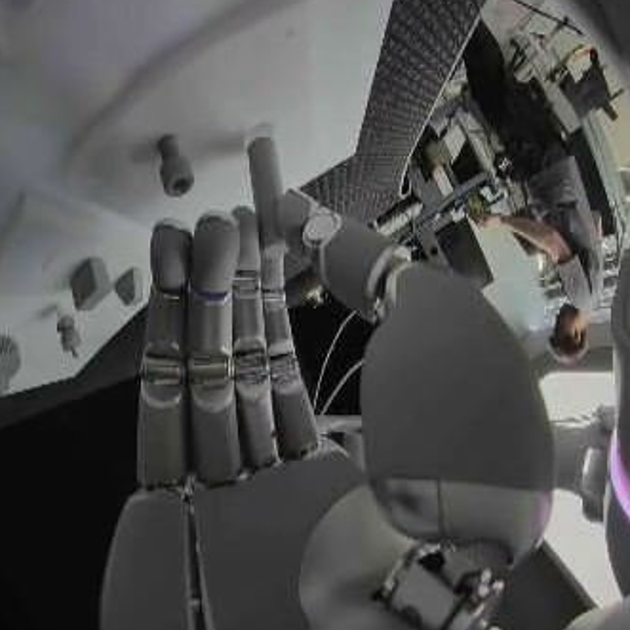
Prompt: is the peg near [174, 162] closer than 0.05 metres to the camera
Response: nope

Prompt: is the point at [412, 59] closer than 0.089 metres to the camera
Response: nope

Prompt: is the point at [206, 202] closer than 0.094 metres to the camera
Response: nope

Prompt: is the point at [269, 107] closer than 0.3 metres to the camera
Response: yep

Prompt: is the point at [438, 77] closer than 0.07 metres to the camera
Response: nope

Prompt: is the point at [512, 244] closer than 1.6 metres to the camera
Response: nope

